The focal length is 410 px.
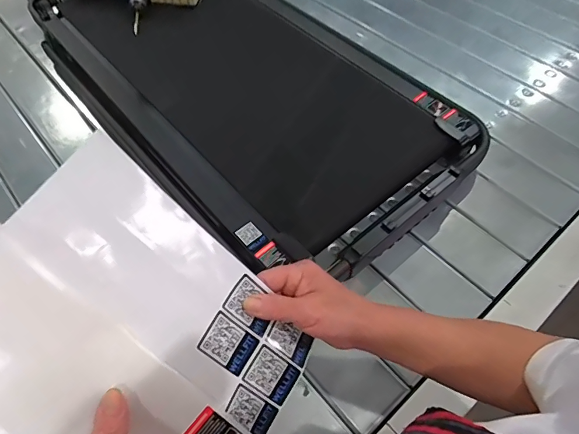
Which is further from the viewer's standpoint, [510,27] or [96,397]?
[510,27]

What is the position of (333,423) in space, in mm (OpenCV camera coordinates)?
(60, 280, 569)

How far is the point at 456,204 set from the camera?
0.788 m

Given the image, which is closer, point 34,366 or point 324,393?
point 34,366

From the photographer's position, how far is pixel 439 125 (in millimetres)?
784

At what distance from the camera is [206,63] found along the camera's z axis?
93.5cm

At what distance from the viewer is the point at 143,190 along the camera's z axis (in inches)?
11.62

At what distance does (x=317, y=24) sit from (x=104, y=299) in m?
0.899

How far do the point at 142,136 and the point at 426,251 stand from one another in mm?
565

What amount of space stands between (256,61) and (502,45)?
0.627m

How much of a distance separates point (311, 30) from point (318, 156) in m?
0.317

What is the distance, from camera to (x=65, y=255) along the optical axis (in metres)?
0.261

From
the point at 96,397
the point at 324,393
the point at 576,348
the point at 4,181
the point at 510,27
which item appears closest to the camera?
the point at 96,397

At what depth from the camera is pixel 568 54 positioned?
1035 millimetres

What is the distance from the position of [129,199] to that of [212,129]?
74.5cm

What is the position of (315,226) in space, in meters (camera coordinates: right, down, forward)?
(0.063, 0.023, 1.013)

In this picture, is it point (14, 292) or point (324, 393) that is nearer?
point (14, 292)

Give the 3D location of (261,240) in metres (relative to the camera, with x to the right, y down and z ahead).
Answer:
(-0.044, 0.036, 0.648)

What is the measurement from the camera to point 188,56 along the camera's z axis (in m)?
0.941

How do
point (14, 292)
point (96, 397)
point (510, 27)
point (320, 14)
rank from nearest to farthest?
point (14, 292)
point (96, 397)
point (510, 27)
point (320, 14)

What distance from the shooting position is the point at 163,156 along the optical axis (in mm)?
757

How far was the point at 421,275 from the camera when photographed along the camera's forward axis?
2.249 ft

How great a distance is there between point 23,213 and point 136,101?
2.168 feet
